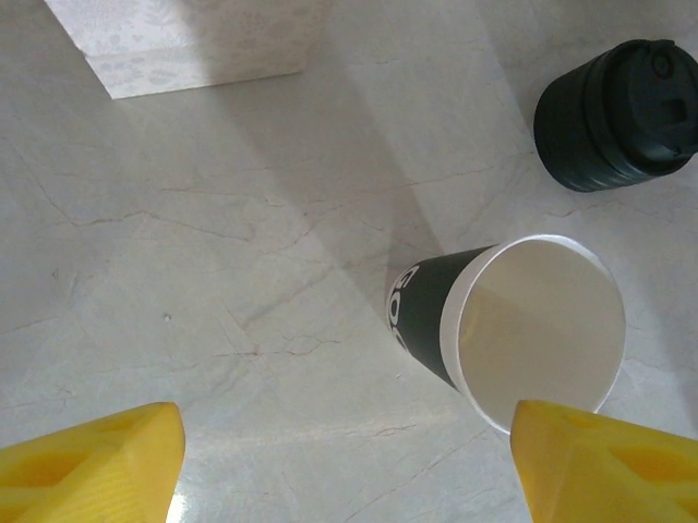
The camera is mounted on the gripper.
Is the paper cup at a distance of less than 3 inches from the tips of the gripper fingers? Nope.
